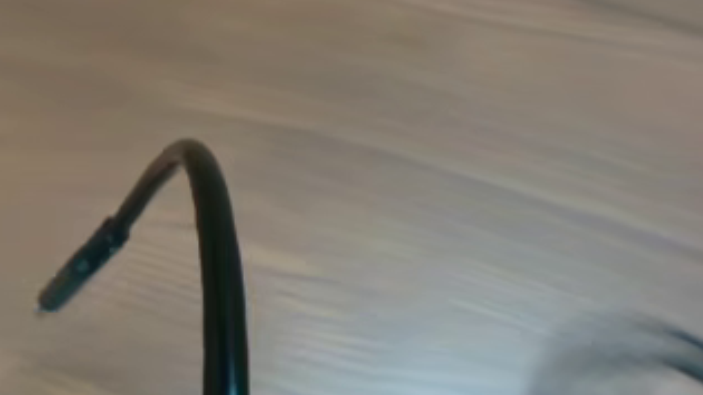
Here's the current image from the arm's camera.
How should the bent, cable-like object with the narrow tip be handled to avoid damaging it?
Gently, without kinking it
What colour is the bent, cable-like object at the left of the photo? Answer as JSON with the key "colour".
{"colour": "black"}
For this image, determine the depth of the spot at pixel x=313, y=184.
Roughly 19.0 inches.
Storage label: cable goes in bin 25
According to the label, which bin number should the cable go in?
Bin 25
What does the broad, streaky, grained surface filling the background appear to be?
It appears to be a wooden surface.
